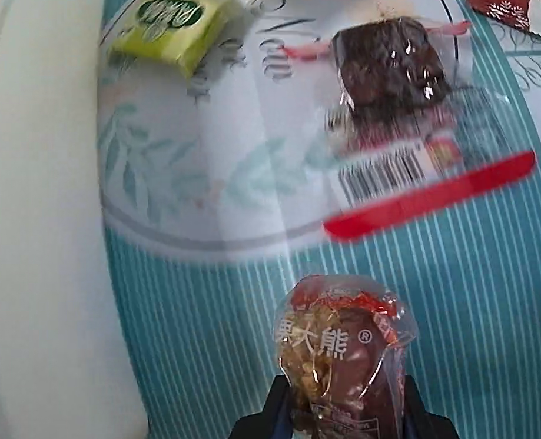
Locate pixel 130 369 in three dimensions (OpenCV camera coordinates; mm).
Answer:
(-65, 62, 144)

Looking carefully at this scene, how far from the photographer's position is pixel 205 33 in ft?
0.481

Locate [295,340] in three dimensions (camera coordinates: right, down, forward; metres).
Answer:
(0.006, 0.032, 0.093)

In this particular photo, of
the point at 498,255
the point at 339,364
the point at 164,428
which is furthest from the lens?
the point at 164,428

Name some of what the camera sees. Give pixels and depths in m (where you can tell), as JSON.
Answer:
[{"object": "small brown nut candy", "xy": [334, 368], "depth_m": 0.085}, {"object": "tablecloth", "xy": [458, 339], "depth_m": 0.113}, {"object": "dark brownie pack", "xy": [388, 68], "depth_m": 0.121}, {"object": "white box", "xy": [27, 226]}, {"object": "green square pack", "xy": [169, 30], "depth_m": 0.148}]

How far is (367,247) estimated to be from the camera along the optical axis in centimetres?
12.7

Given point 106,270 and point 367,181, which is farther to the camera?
point 106,270

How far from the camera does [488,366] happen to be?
0.355 ft

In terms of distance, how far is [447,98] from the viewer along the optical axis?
12.8cm

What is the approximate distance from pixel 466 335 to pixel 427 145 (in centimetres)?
7.4

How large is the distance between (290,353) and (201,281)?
2.39 inches

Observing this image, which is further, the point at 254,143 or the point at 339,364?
the point at 254,143

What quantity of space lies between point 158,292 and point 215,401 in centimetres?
5.1

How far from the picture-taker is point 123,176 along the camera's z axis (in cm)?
16.0

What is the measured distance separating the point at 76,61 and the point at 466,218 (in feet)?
0.644

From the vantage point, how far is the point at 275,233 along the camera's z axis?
5.39 inches

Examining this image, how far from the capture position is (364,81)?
123mm

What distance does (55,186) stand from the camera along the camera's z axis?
130 mm
